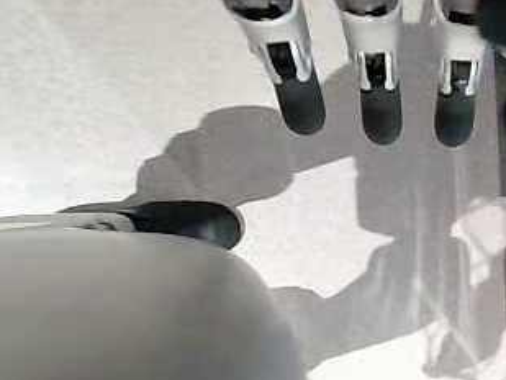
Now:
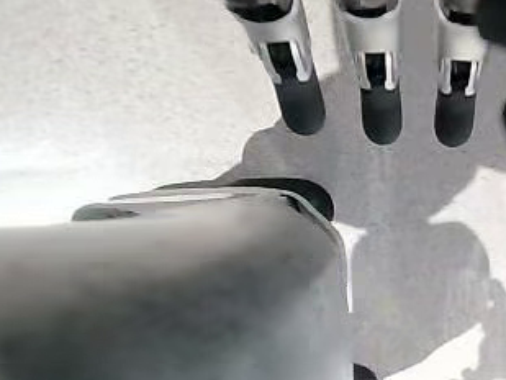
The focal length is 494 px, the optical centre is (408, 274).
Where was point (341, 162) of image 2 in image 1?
[250, 188]
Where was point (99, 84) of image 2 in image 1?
[12, 111]
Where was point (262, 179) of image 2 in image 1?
[166, 202]
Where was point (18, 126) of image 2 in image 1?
out of view
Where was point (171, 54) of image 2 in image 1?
[84, 86]
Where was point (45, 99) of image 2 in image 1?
out of view
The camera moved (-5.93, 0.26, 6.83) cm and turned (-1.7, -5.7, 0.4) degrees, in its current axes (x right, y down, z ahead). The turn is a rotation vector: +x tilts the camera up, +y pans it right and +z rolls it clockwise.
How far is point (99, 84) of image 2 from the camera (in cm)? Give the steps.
In image 1: (12, 111)
Lens distortion: too large to triangulate
Estimated depth: about 50.5 cm
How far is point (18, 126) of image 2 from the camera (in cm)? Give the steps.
In image 1: out of view, so can't triangulate
Estimated depth: about 49.2 cm
